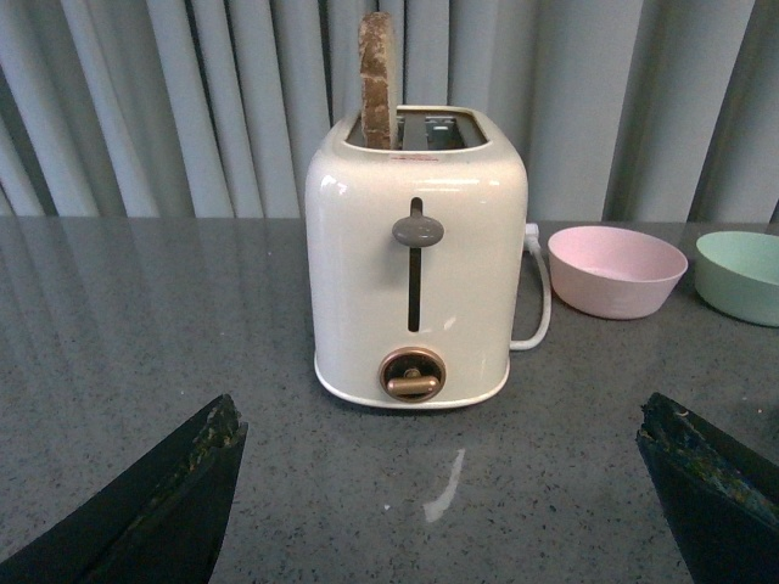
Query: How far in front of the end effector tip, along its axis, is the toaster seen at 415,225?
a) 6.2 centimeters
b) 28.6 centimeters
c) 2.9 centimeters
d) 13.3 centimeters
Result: d)
